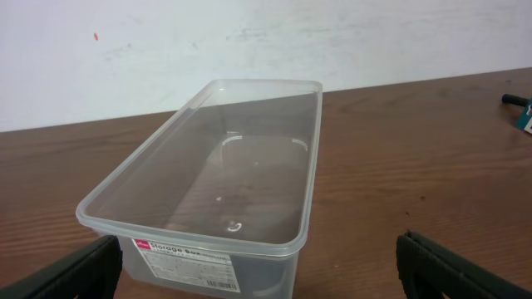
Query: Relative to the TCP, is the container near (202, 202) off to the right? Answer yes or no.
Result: no
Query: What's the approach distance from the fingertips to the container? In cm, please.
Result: 21.8 cm
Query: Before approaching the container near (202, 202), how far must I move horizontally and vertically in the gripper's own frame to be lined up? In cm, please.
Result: left: 8.6 cm, down: 14.6 cm
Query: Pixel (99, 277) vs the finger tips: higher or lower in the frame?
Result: lower
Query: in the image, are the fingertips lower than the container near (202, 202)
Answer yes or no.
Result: yes
